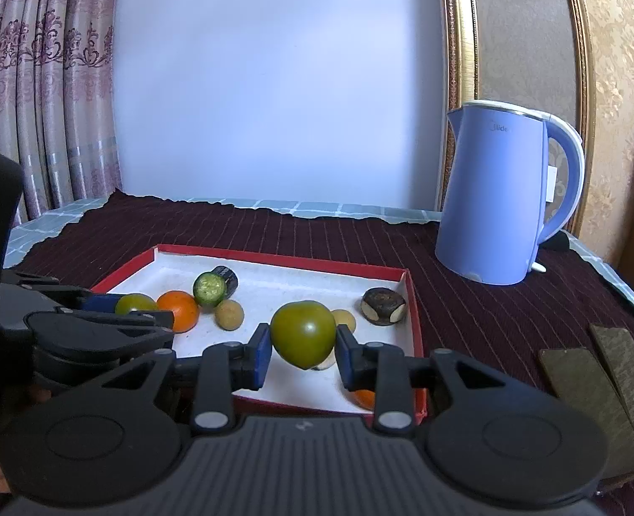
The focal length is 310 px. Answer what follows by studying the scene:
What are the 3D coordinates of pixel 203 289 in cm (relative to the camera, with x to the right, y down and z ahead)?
(-10.3, 2.9, 27.2)

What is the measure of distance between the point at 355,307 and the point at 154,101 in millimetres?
1079

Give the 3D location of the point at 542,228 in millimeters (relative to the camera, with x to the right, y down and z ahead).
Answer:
(317, -40, 356)

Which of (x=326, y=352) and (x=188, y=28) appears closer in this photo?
(x=326, y=352)

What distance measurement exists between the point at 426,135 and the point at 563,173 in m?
0.39

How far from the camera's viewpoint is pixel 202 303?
0.899 feet

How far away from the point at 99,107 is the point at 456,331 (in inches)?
55.96

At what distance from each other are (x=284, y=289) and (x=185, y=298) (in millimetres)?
115

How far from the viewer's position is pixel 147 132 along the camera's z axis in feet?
3.26

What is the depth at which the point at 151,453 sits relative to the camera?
0.04m

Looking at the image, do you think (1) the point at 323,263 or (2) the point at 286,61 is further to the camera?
(2) the point at 286,61

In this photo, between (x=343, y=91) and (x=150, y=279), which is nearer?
(x=150, y=279)

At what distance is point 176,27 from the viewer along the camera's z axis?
0.79m

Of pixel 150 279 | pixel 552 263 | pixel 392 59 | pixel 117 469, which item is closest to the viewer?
pixel 117 469

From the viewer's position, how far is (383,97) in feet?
2.47

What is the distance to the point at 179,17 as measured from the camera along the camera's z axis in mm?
774

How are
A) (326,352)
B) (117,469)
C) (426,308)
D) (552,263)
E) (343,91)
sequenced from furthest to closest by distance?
1. (343,91)
2. (552,263)
3. (426,308)
4. (326,352)
5. (117,469)

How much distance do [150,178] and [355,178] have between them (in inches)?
31.12

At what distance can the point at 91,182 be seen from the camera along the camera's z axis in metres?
1.02

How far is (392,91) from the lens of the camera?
73.7cm

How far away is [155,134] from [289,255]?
0.91 meters

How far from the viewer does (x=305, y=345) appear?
5.00 inches

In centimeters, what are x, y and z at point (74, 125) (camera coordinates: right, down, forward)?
(-93.0, -51.2, 86.0)
